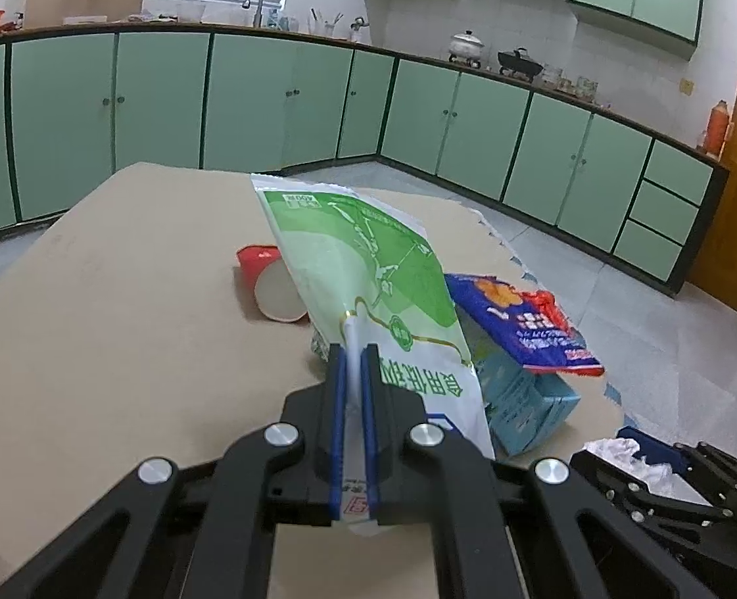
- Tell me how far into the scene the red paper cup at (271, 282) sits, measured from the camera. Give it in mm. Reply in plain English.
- Along the camera's viewing axis, the red paper cup at (271, 282) is 299 mm out.
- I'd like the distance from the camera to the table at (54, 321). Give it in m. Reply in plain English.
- The camera sees the table at (54, 321) at a depth of 0.246 m.
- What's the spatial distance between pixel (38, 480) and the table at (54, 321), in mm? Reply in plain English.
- Taking depth into account, pixel (38, 480) and the table at (54, 321) are 143 mm apart.
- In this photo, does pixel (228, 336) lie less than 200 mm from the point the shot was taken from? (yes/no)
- no
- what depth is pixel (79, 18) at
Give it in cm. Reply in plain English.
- Along the camera's viewing axis, pixel (79, 18) is 97.7 cm out.
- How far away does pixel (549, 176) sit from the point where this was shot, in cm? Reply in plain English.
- In this image, the depth of pixel (549, 176) is roughly 199.5 cm.
